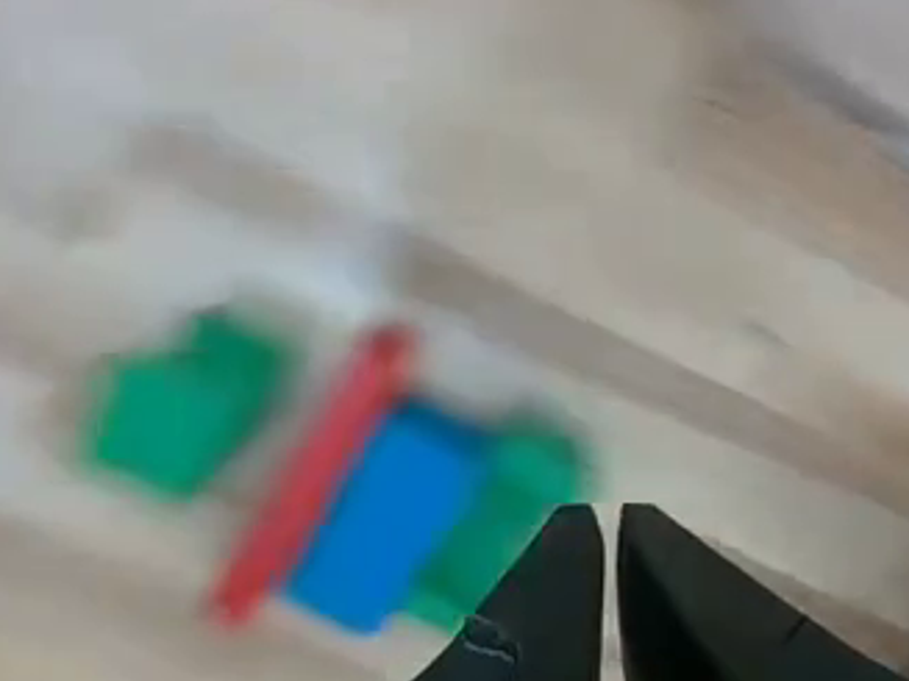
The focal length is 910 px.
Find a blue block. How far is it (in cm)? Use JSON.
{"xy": [404, 501], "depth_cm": 24.0}
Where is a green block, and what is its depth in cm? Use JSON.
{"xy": [532, 482], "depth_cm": 24.3}
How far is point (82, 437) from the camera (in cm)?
27.5
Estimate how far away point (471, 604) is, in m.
0.255
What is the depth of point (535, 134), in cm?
24.6
